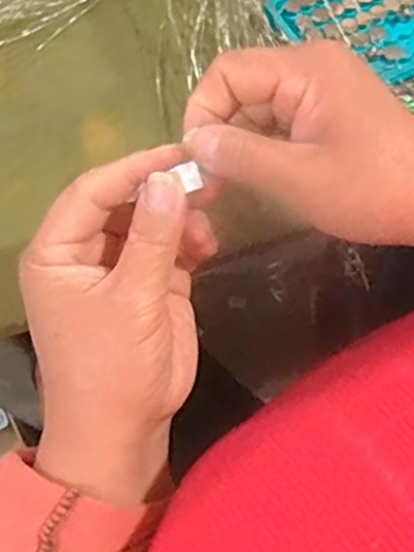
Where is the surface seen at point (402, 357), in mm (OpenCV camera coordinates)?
(74, 29, 269)

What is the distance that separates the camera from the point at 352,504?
22.9 cm

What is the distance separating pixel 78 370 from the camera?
0.940 feet

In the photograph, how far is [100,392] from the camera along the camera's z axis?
285 mm

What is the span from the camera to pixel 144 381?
0.28 metres

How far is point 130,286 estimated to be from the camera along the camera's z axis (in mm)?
282

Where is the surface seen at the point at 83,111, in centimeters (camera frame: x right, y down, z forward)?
(-8.1, -10.8, 43.5)

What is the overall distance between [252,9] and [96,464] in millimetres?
284

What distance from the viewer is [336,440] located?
0.826ft

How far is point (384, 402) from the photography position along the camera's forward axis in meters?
0.25

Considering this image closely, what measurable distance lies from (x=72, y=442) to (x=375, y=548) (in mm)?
131

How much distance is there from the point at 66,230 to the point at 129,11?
0.773 feet

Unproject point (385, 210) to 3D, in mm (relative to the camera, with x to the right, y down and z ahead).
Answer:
(71, -27, 271)

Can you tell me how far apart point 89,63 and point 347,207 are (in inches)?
9.99

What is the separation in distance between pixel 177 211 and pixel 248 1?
200 millimetres

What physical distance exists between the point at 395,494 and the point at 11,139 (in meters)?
0.32

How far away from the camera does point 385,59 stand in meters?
0.43

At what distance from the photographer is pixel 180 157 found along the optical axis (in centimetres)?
29.2
